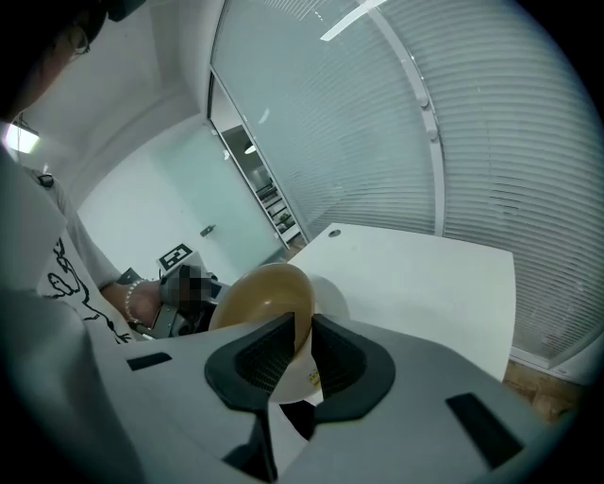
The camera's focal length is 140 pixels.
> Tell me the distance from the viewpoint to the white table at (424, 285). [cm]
30.3 centimeters.
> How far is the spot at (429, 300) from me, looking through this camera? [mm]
The camera is 266 millimeters from the spot at (429, 300).
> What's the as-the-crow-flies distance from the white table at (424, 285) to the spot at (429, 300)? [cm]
The distance is about 4.8 centimeters.
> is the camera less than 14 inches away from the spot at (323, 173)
No
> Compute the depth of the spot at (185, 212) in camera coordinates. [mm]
1487 millimeters, roughly.
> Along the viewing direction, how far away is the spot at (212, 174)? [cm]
155.7 centimeters from the camera.
